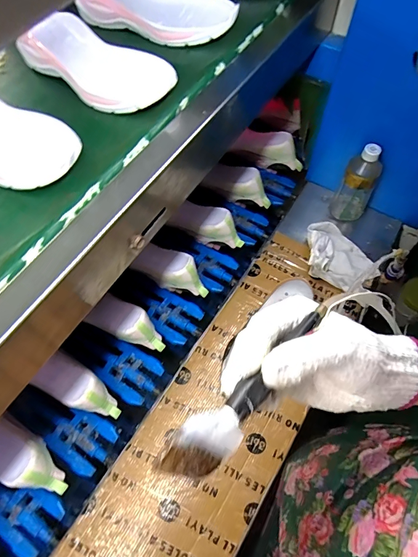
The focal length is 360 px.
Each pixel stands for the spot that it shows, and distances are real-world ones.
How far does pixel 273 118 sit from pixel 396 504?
34.38 inches

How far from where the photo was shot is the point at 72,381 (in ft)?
2.030

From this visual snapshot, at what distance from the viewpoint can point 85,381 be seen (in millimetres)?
610

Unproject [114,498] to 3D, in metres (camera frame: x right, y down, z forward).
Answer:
(-0.149, 0.350, 0.566)

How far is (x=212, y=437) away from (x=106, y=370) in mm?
530

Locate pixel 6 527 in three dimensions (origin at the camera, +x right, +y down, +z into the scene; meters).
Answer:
(-0.327, 0.404, 0.580)

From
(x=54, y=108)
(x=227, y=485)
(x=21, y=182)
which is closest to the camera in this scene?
(x=21, y=182)

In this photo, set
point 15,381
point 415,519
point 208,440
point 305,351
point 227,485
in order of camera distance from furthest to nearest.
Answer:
point 15,381, point 227,485, point 415,519, point 305,351, point 208,440

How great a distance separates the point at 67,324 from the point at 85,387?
0.134 metres

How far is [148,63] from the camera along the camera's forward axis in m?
0.441

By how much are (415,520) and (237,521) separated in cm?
36.1

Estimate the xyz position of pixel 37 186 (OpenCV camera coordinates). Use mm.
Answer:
(-171, -92, 365)

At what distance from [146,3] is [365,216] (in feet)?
1.892

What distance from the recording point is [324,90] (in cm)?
70.8

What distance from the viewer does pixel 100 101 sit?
1.397 ft

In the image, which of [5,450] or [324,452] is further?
[5,450]

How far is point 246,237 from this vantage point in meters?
0.820

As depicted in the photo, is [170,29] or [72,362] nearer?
[170,29]

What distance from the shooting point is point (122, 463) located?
59.0cm

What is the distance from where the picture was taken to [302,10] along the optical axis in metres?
0.578

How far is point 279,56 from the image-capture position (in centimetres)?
64.6

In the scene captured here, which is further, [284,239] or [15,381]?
[284,239]

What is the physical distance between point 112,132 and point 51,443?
53.7cm
